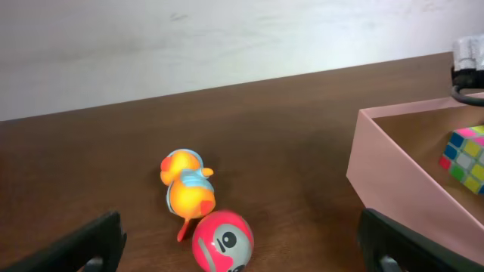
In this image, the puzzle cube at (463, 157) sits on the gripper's right.
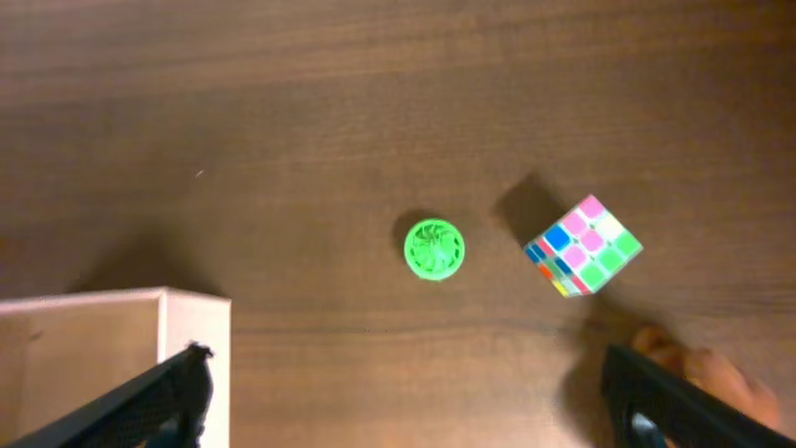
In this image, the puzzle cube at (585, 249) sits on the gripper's right.
